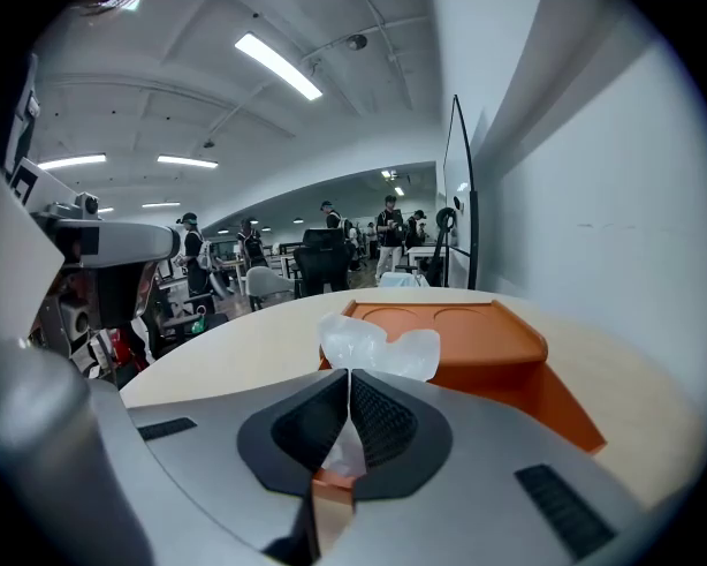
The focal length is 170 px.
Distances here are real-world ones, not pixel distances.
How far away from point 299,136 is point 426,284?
3.759 metres

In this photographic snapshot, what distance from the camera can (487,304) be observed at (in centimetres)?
24.7

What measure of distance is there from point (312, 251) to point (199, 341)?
1078 mm

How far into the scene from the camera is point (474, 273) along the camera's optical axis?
0.751 metres

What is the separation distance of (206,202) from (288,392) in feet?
23.333

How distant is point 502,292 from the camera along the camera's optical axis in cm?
94.2

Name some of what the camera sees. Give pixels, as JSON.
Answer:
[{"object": "wad", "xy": [380, 346]}]

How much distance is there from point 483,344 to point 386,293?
1.475 feet

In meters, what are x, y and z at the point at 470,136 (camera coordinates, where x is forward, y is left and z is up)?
(0.854, -0.811, 1.016)

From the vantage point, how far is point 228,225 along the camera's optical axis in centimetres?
505.2

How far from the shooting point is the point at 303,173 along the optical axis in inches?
120.91

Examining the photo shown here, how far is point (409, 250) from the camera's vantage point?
7.362ft

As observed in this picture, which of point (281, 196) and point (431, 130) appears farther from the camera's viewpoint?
point (281, 196)

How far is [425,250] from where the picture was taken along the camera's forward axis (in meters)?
2.206

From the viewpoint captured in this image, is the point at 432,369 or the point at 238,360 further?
the point at 238,360

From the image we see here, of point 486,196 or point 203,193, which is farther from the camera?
point 203,193

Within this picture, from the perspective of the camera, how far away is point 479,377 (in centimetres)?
14.0

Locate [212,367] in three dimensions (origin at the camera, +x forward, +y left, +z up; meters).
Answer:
(0.253, 0.262, -0.157)
